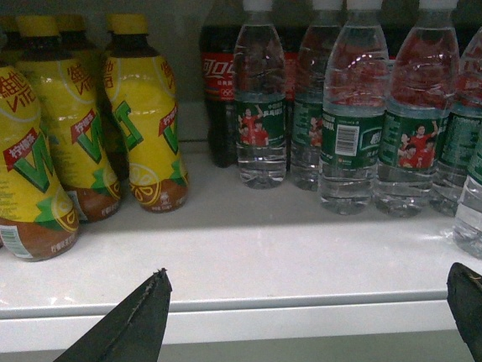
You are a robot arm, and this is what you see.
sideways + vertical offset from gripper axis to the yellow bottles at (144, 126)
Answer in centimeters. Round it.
14 cm to the left / 3 cm down

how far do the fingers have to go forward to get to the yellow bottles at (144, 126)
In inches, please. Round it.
10 in

